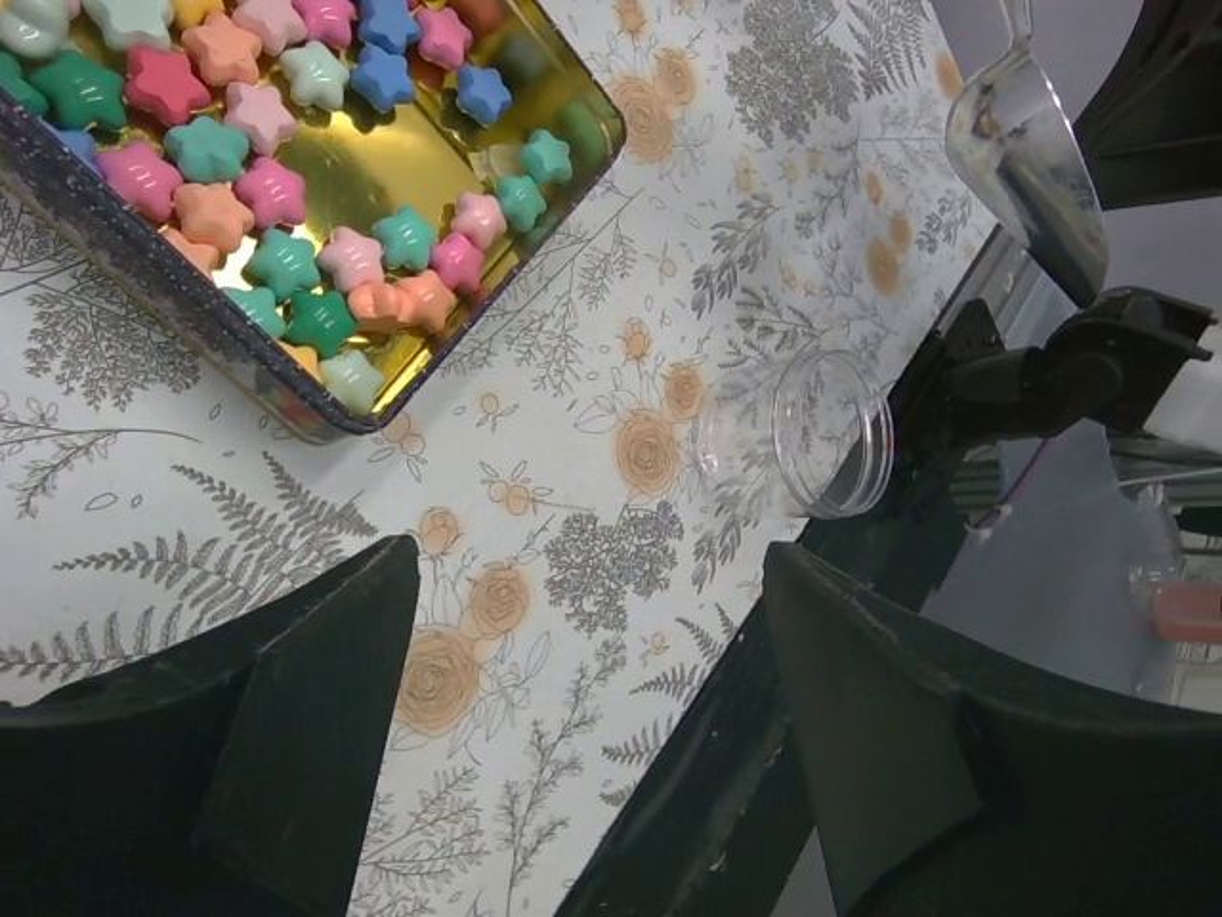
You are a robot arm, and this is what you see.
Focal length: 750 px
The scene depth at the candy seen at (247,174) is 0.245m.
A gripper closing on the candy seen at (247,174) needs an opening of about 0.021m.
